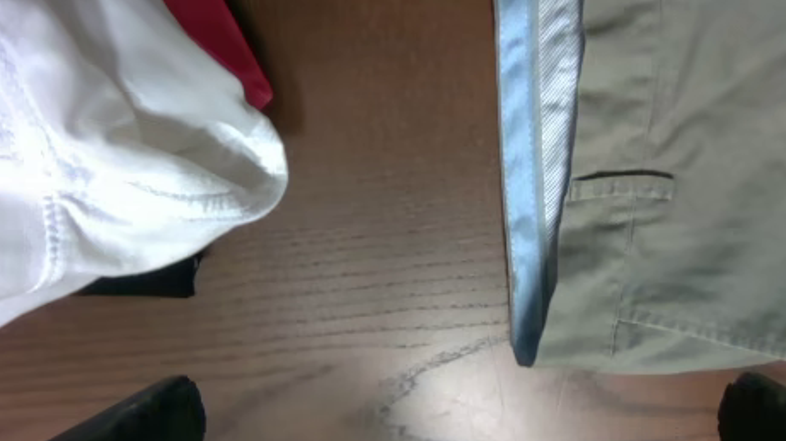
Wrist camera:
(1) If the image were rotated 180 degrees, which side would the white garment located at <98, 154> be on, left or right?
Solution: right
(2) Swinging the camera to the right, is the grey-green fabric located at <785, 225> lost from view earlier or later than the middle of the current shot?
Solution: later
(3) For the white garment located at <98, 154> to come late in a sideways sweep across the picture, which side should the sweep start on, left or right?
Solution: right
